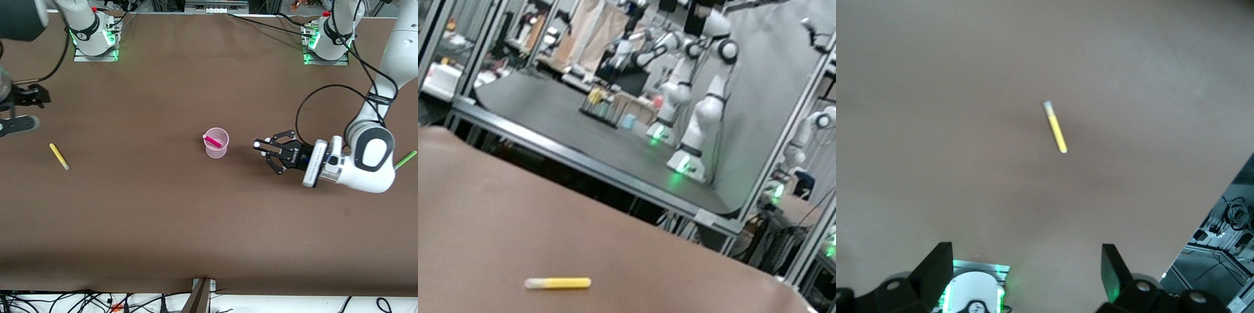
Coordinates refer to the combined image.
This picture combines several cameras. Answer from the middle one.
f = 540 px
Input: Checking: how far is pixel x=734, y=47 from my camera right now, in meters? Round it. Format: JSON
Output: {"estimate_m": 2.59}
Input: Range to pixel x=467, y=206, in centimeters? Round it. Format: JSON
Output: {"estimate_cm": 108}
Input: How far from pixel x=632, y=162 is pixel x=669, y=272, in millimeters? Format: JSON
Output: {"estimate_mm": 1212}
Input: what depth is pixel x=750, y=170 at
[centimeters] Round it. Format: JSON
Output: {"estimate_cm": 233}
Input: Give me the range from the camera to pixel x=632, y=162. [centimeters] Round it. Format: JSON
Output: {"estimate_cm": 241}
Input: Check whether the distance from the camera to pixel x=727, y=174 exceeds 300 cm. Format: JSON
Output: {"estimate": false}
